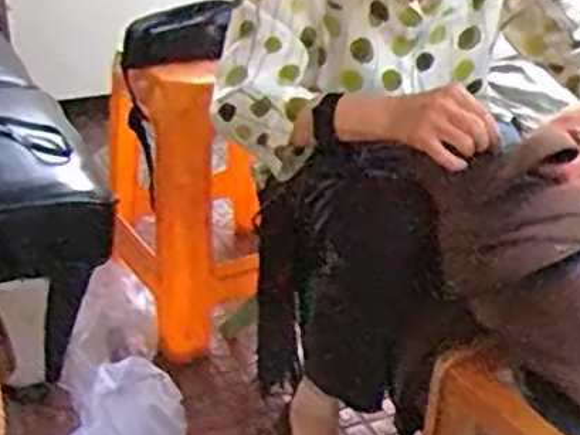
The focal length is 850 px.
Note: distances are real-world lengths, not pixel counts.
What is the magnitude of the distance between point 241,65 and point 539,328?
0.461 m

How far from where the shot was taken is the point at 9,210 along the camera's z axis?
45.58 inches

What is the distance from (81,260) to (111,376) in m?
0.172

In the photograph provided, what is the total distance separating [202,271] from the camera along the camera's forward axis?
1471 millimetres

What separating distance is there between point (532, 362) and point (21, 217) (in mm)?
705

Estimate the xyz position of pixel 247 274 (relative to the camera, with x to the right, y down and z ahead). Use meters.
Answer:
(-0.070, 0.093, 1.380)

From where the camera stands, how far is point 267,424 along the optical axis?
1.268 meters

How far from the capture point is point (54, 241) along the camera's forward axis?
1189 millimetres

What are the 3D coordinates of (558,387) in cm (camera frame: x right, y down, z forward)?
(26.8, 17.0, 84.1)

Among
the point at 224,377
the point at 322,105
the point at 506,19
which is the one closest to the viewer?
the point at 322,105

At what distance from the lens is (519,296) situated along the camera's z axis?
0.811 metres

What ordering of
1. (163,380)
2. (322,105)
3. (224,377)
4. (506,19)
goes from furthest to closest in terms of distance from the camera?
(224,377)
(163,380)
(506,19)
(322,105)

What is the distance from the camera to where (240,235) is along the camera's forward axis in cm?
184.3

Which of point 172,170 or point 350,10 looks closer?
point 350,10

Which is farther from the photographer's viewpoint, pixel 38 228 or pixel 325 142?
pixel 38 228

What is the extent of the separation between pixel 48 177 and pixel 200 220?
0.316m

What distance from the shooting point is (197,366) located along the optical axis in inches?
57.61

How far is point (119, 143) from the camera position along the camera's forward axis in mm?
1594

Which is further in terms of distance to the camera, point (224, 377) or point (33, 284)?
point (224, 377)

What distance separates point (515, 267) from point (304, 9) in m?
0.413

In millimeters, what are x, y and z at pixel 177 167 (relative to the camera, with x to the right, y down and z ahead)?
(-189, -83, 1433)

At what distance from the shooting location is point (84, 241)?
1.198 m

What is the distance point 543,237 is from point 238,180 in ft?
3.509
